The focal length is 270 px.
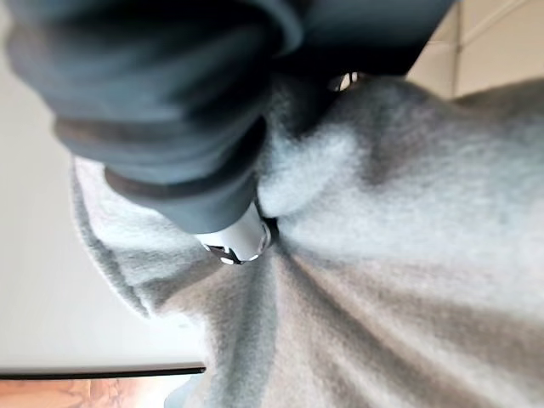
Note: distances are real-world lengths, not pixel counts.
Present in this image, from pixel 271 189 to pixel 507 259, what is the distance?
7.2cm

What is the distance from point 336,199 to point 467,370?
6.7 cm

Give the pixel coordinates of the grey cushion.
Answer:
(408,256)

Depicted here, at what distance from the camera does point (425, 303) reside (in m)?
0.089

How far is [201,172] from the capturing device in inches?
2.69

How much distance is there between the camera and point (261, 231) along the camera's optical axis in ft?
0.342

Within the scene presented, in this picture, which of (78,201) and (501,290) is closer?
(501,290)

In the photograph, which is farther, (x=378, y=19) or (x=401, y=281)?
(x=401, y=281)

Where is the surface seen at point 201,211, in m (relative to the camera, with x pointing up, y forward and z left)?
(0.002, 0.081, 0.017)

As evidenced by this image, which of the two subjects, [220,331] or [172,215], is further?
[220,331]

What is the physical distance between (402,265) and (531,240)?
3.2cm

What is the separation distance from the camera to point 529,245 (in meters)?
0.069

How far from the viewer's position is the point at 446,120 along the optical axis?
66 mm

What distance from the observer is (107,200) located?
93 mm

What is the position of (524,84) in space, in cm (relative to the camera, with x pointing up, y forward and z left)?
(3.8, 7.6, -7.6)

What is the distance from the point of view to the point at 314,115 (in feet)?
0.286

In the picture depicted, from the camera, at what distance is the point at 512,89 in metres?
0.076

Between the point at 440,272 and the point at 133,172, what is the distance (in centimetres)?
9.6
